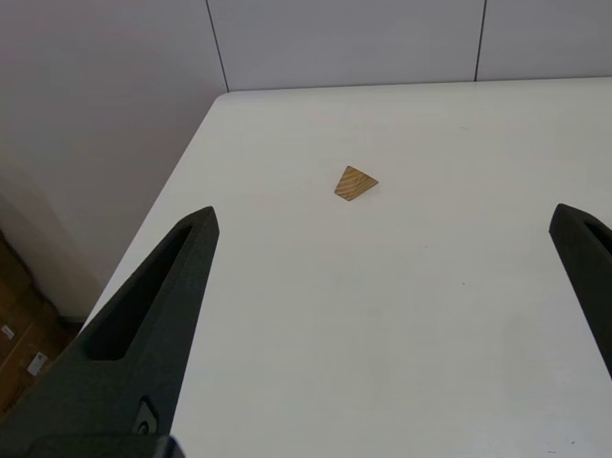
Find the distance between the spot at 145,201 and the camera.
908 mm
For this image, determine the depth of the spot at 282,173.
536 mm
I want the depth gap: how far behind the spot at 51,408 is the spot at 96,146?
768 mm
What's the distance to the spot at 341,403 from the camera position?
305 mm
